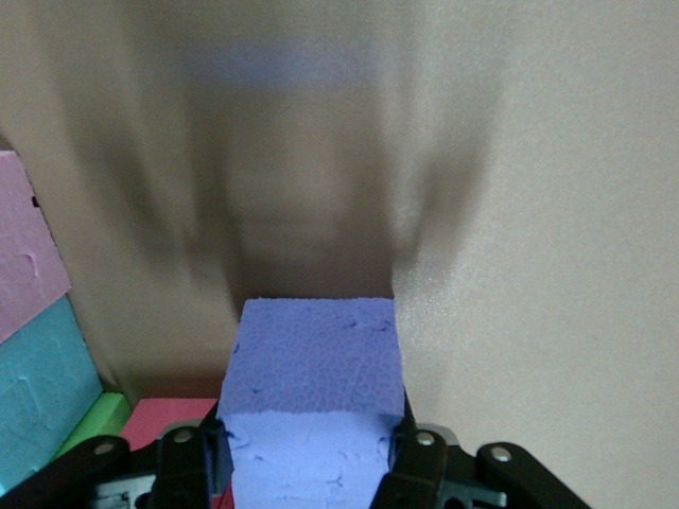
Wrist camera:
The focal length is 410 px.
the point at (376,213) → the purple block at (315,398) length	6.8 centimeters
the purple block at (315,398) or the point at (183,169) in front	the purple block at (315,398)
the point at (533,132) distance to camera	13.3 centimeters
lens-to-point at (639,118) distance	12.9 centimeters
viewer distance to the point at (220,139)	14.1 centimeters
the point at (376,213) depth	15.1 centimeters
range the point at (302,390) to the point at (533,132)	11.0 centimeters
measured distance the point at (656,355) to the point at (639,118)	10.5 centimeters
